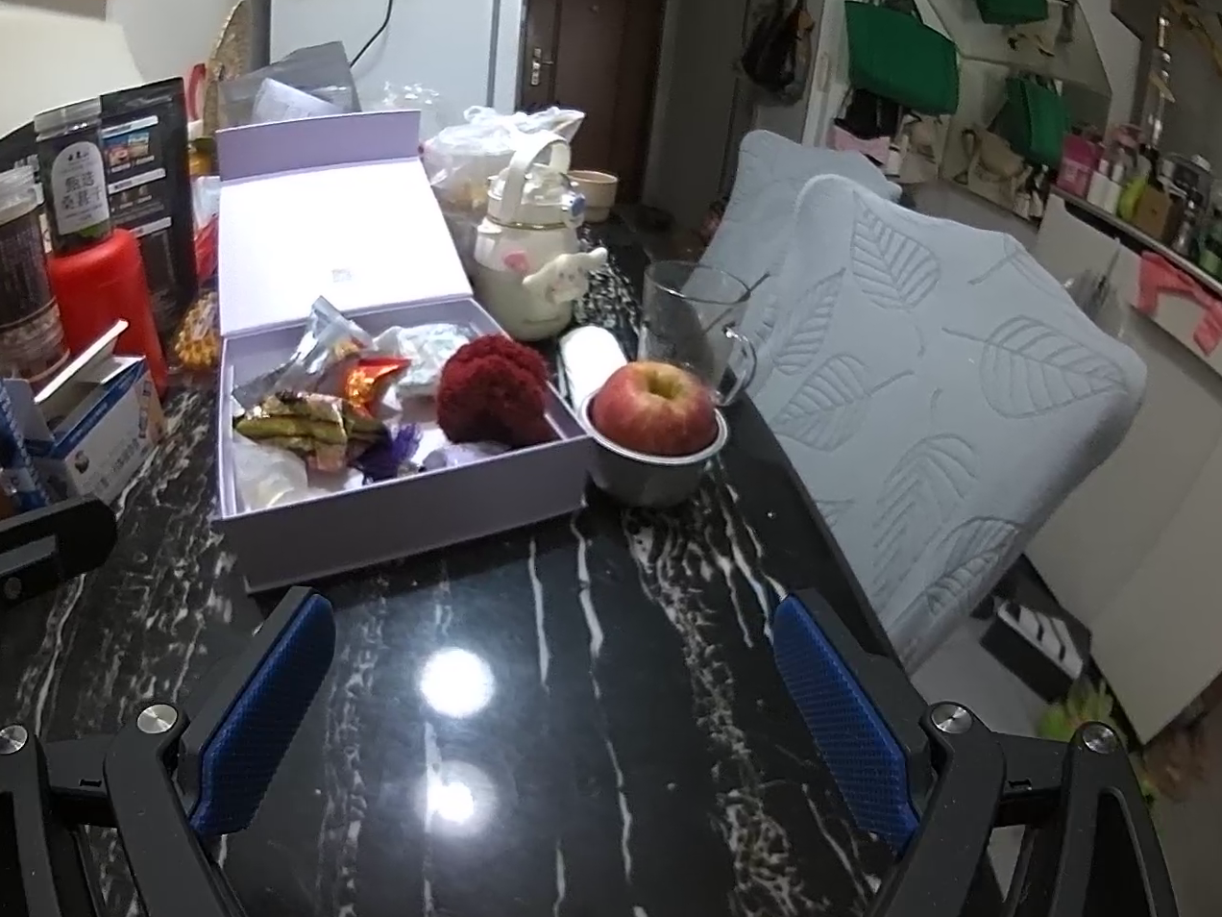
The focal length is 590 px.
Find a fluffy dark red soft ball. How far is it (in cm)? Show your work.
Pixel: (491, 388)
Edge pixels: (435, 399), (547, 386)
Size in the image = √((547 − 435)² + (399 − 386)²) = 113 px
Actual size ≈ 6.9 cm
Distance = focal length × actual size / size in the image = 590 × 6.9 / 113 = 36.0 cm
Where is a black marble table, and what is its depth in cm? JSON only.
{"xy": [527, 730], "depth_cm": 25.2}
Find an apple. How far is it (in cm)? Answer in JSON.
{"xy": [652, 407], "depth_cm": 34.5}
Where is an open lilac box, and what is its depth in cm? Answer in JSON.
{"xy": [413, 527], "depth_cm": 32.5}
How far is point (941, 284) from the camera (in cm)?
45.8
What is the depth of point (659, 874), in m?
0.20
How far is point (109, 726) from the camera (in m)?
0.21
